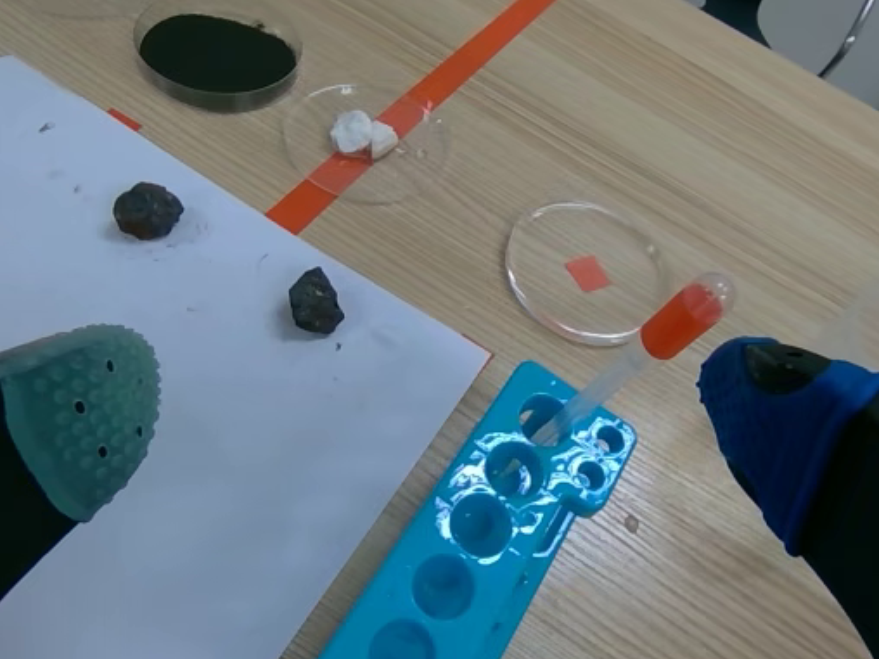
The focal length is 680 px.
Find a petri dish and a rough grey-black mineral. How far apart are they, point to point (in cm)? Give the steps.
Petri dish: at (585, 268), depth ≈ 36.5 cm
Rough grey-black mineral: at (147, 211), depth ≈ 30.2 cm
Offset across the image ≈ 20.6 cm
Depth offset = 36.5 - 30.2 = 6.3 cm
Total distance = sqrt(offset across the image^2 + depth offset^2) = sqrt(20.6^2 + 6.3^2) = 21.5 cm
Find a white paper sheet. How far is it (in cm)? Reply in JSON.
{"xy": [156, 618], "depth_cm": 23.7}
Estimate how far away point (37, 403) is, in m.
0.09
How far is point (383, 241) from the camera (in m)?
0.34
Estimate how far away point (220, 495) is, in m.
0.26
